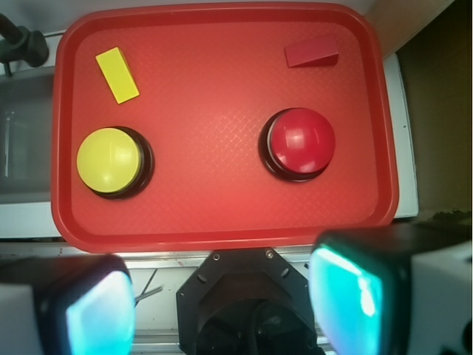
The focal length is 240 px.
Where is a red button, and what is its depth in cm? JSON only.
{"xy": [300, 141], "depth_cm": 27.2}
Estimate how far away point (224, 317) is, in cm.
20.2
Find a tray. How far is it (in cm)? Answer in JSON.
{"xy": [215, 222], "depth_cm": 29.5}
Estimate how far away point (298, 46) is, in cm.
30.8
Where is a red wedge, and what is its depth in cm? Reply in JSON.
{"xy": [312, 53], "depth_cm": 30.3}
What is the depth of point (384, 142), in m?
0.295
